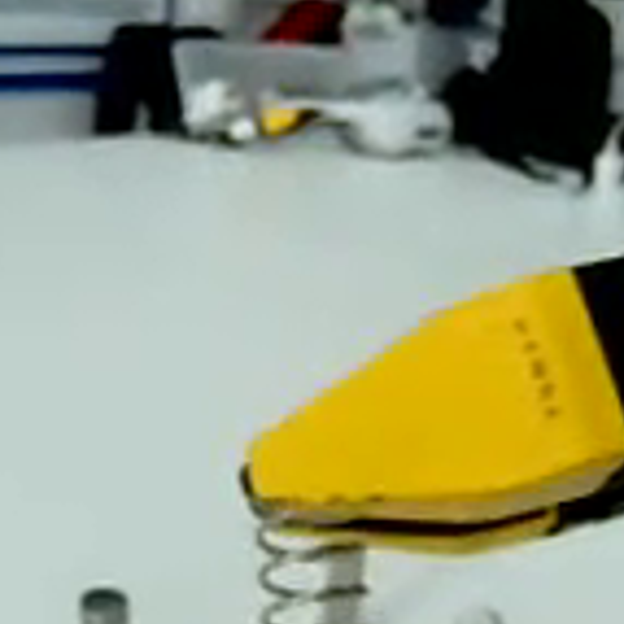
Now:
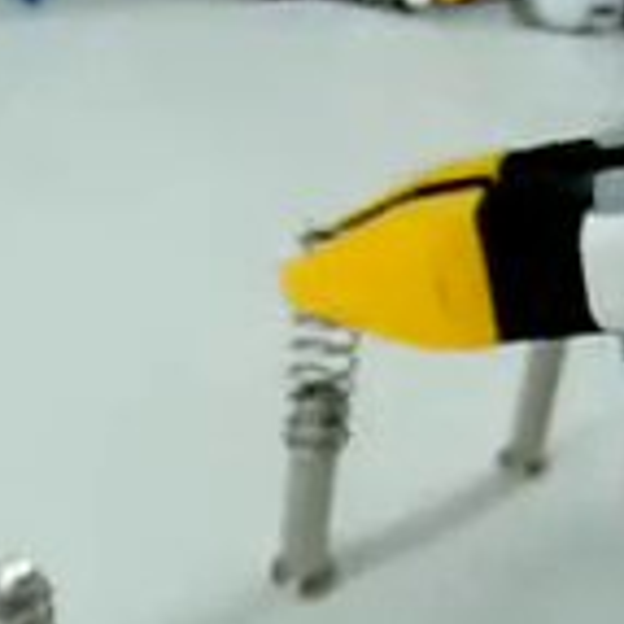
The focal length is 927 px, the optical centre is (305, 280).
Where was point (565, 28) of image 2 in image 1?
[391, 153]
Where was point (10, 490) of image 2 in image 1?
out of view
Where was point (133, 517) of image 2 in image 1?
out of view
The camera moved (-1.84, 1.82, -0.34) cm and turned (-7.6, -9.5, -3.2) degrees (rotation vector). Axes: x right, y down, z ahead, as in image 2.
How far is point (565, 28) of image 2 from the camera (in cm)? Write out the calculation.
In image 1: (391, 153)
Lens distortion: too large to triangulate
Depth ≈ 123.9 cm
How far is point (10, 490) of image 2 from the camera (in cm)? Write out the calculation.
In image 1: out of view, so can't triangulate
Depth ≈ 25.6 cm
